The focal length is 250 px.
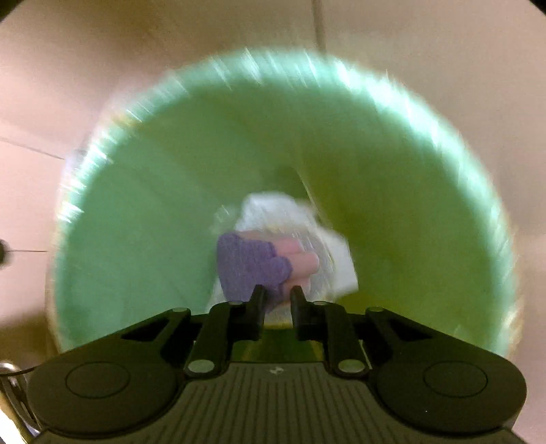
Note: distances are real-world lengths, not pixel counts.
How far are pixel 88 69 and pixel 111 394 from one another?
0.912 ft

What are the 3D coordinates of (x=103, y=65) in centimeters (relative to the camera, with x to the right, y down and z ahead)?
(-16.2, -15.4, 15.5)

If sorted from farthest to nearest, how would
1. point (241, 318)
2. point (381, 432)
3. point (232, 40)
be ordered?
point (232, 40) → point (241, 318) → point (381, 432)

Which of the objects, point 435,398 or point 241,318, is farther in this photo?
point 241,318

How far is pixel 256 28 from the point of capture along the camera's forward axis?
0.113 m

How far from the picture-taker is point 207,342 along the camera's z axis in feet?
0.214

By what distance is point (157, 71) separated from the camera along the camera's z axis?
0.486 ft

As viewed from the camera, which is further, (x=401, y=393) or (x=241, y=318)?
(x=241, y=318)

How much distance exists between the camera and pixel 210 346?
0.064 meters

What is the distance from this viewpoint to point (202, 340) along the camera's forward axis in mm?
66

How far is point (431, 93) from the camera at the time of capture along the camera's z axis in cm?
10.0

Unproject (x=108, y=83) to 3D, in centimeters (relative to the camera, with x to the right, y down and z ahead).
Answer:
(-15.7, -13.7, 16.6)

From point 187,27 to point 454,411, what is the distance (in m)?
0.212

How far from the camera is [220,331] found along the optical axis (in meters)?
0.071

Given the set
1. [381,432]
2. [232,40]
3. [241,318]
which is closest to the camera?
[381,432]

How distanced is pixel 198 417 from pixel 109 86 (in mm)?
255

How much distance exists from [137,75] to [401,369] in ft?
0.783

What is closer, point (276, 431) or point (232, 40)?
point (276, 431)

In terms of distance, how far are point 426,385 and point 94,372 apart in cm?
8.1

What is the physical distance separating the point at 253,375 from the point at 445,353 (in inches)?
2.09

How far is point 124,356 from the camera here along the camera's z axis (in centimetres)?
5.1

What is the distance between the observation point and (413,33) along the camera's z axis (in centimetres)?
8.6

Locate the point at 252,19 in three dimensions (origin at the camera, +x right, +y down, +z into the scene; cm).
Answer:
(-1.4, -12.1, 10.7)
